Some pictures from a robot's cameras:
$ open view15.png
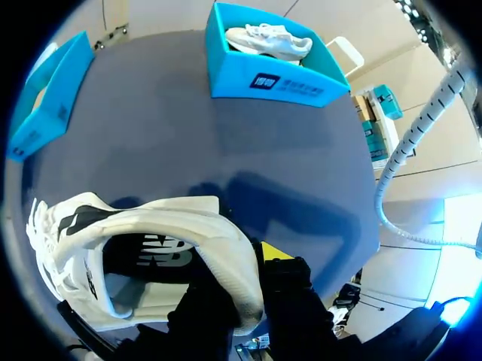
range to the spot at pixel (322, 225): 0.403 metres.
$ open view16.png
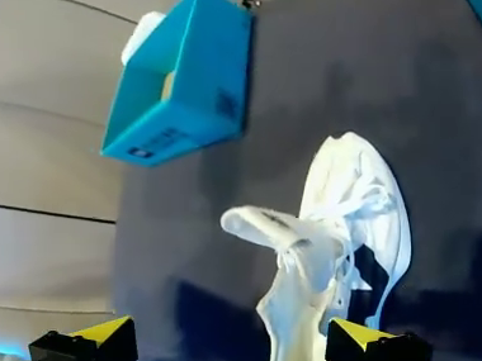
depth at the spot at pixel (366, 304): 0.187 metres.
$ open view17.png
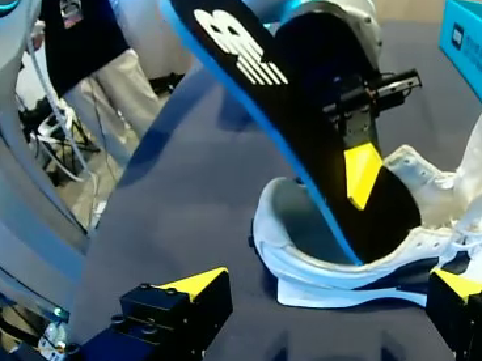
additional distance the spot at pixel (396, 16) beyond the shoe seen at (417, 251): 1.134 metres.
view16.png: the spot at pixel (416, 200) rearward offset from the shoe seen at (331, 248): 0.058 metres.
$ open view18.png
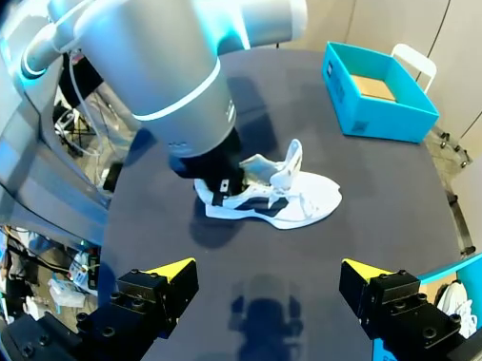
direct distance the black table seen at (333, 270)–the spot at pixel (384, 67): 0.806 metres.
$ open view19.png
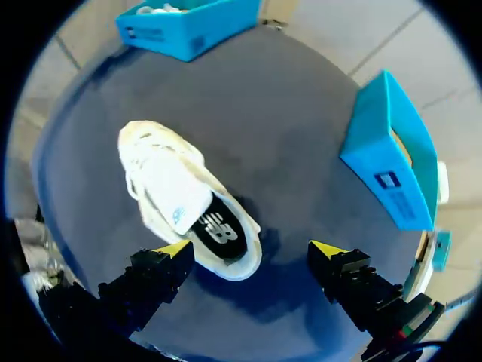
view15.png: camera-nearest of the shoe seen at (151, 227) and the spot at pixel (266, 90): The shoe seen at (151, 227).
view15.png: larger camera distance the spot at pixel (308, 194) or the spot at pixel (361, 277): The spot at pixel (361, 277).
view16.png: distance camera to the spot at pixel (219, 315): 0.387 metres.
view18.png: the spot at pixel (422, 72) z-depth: 1.113 metres.
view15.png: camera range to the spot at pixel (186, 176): 0.285 metres.
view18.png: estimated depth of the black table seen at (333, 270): 0.337 metres.
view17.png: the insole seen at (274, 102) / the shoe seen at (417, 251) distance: 0.131 metres.
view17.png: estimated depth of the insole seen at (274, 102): 0.132 metres.
